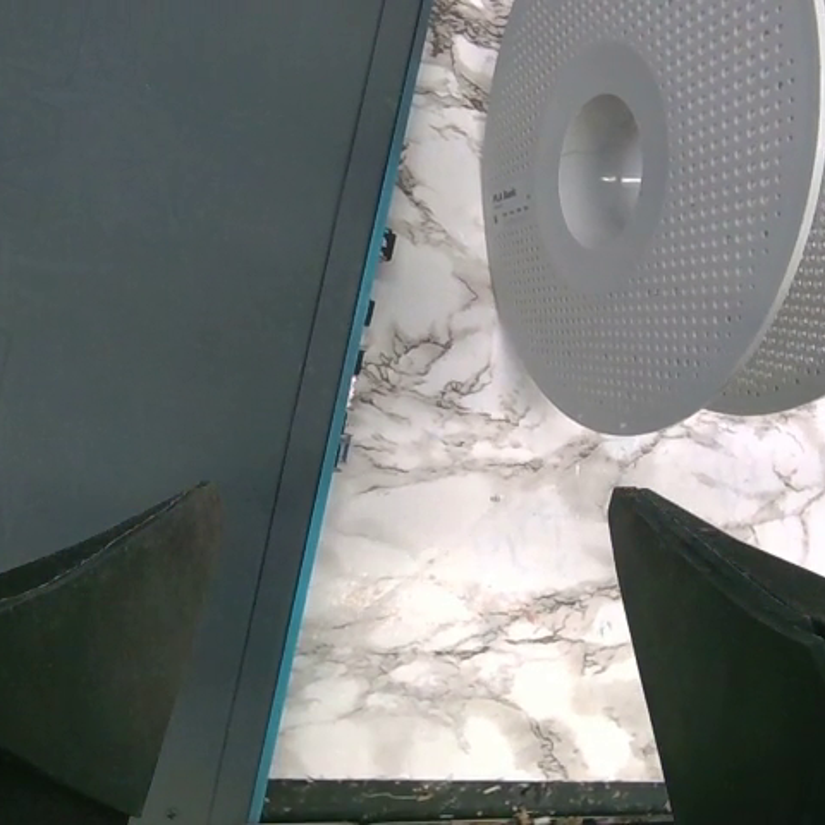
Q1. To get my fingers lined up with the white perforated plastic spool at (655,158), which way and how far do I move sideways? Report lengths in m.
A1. right: 0.074

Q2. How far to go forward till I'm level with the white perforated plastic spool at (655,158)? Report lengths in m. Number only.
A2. 0.123

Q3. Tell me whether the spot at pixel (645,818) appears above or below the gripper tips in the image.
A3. below

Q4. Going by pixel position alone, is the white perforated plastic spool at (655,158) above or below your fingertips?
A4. above

